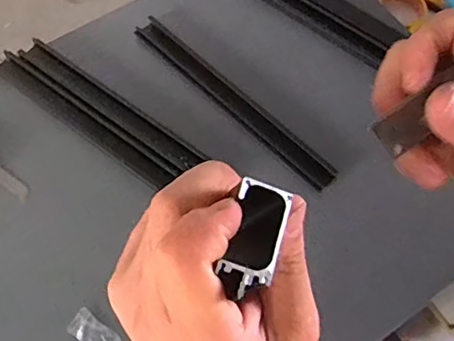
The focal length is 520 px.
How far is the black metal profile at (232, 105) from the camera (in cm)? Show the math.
Edges: (143, 27), (330, 184)
Physical span ≈ 36.0 cm
Apparent span = √((330 − 143)² + (184 − 27)²) = 244 px
Distance from the camera = focal length × physical span / apparent span = 520 × 36.0 / 244 = 76.7 cm
